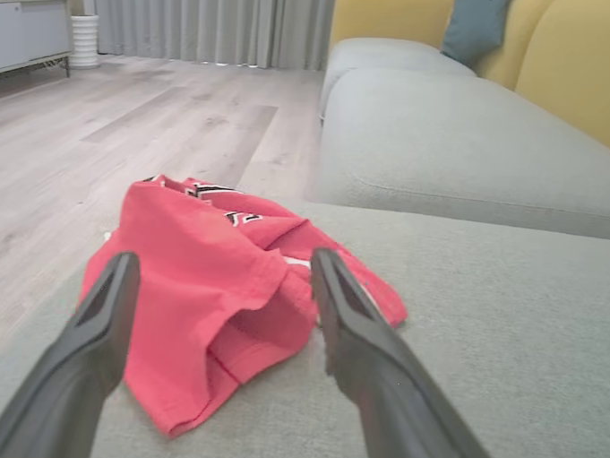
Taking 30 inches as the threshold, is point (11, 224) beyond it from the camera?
Yes.
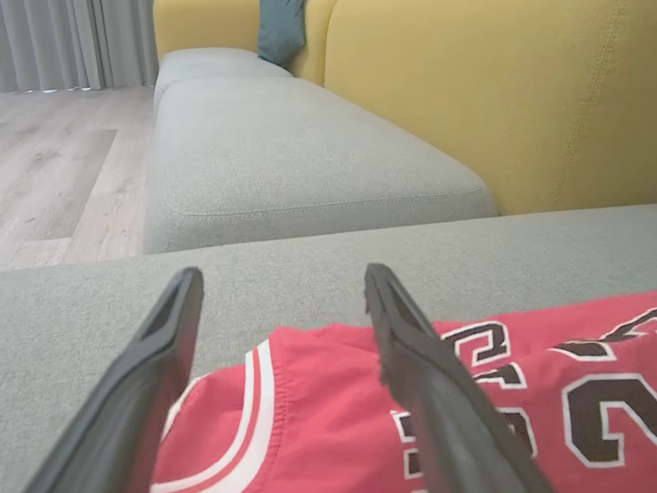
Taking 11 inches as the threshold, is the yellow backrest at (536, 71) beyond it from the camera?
Yes.
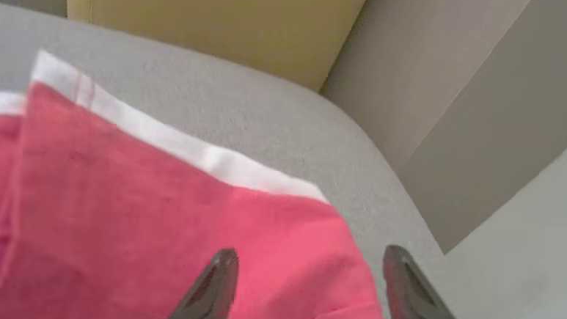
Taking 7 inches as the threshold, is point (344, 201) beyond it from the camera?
Yes.
